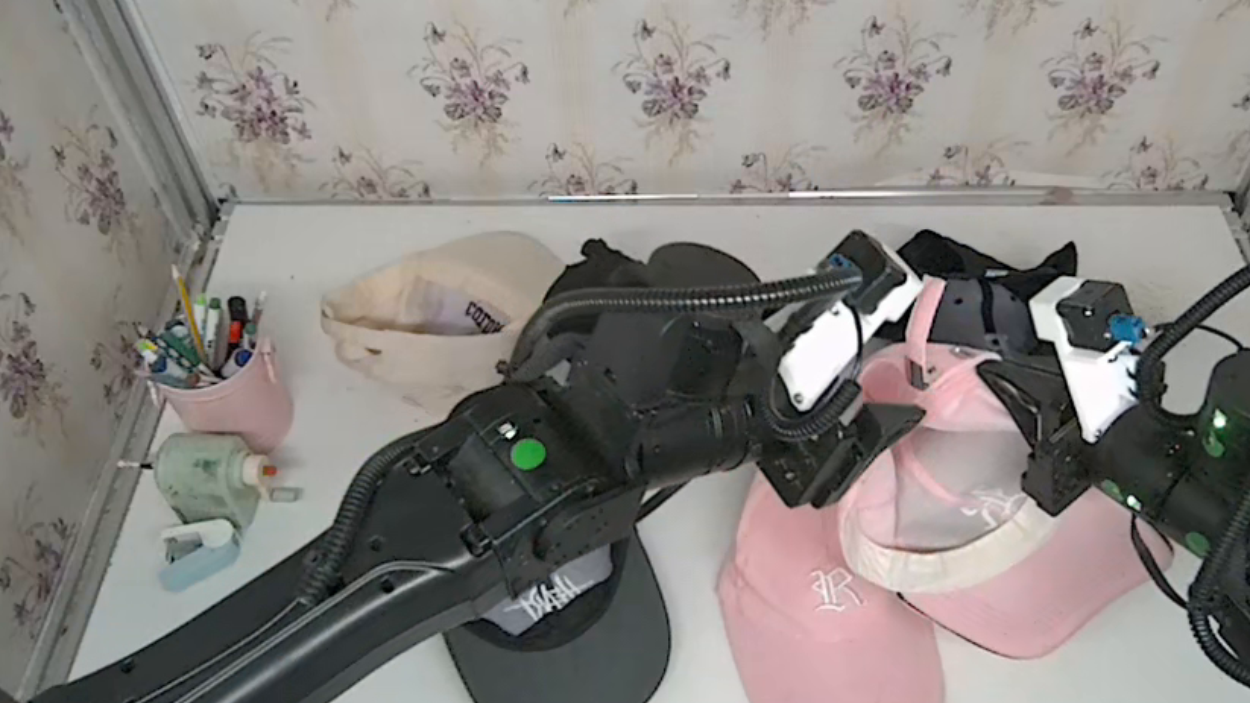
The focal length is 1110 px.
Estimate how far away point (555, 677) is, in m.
0.88
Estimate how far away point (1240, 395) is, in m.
0.56
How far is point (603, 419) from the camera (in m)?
0.51
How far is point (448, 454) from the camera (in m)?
0.49
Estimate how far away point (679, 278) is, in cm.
49.6
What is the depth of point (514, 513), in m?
0.46
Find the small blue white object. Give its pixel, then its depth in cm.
(189, 553), 94.5 cm
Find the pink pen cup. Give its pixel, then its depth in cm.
(208, 362), 99.0 cm
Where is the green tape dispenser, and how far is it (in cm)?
(208, 479), 92.5 cm
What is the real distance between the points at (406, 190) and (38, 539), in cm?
51.0
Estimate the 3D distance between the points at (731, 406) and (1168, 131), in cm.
88.0
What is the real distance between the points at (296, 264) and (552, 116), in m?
0.32
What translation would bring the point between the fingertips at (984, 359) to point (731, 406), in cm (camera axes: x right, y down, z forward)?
-17.5, 1.5, -18.3
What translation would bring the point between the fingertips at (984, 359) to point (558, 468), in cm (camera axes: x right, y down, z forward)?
-25.2, 3.5, -26.3
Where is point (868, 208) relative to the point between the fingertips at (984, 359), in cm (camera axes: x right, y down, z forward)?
0.3, -14.9, 53.6
